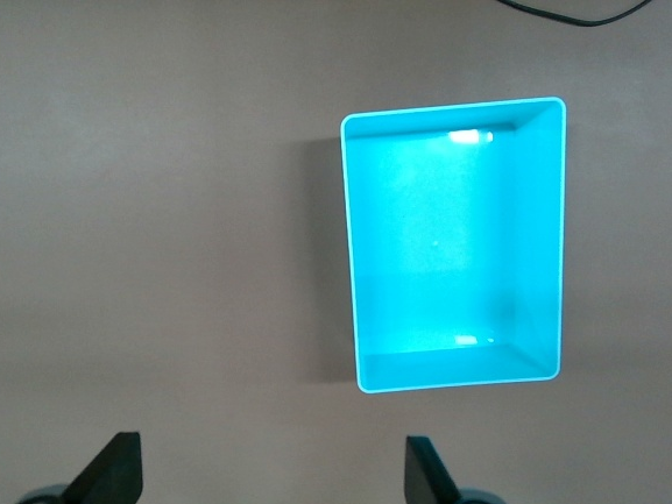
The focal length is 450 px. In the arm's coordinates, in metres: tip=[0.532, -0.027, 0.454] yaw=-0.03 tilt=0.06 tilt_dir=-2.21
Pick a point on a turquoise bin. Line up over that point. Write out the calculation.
Turquoise bin: at (455, 370)
Going straight down, the gripper lands at: (306, 271)
Offset right in the image ~ 0.184 m
Offset up in the image ~ -0.114 m
Image right, in the arm's axes = (cos(yaw), sin(yaw)) = (cos(-0.03), sin(-0.03)) = (1.000, -0.030)
Image up, in the arm's axes = (-sin(yaw), cos(yaw)) = (0.030, 1.000)
Move = offset right * image right + offset up * image up = 0.184 * (1.000, -0.030) + (-0.114) * (0.030, 1.000) = (0.181, -0.120) m
Target = tip + move = (0.532, -0.027) + (0.181, -0.120) = (0.713, -0.147) m
Length of the move = sqrt(0.181**2 + (-0.120)**2) = 0.217 m
Lined up before moving (within 0.02 m)? 0.217 >= 0.02, so no
